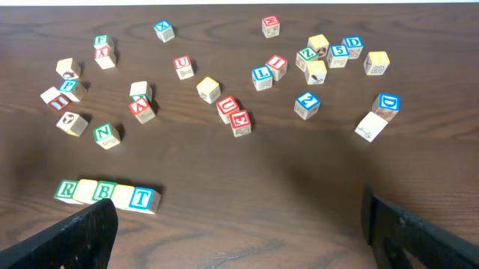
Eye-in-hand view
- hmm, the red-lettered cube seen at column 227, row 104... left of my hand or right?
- left
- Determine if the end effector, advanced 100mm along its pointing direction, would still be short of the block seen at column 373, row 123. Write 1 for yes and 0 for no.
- 1
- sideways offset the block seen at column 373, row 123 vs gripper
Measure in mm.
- right 208mm
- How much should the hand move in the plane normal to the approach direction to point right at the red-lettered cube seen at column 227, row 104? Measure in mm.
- left 19mm / down 56mm
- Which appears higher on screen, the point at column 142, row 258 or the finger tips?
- the finger tips
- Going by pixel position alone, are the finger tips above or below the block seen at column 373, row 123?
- below
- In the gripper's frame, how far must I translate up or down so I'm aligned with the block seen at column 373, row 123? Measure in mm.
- down 70mm
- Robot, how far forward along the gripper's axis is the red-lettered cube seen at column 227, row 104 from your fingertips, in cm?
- approx. 32.3cm
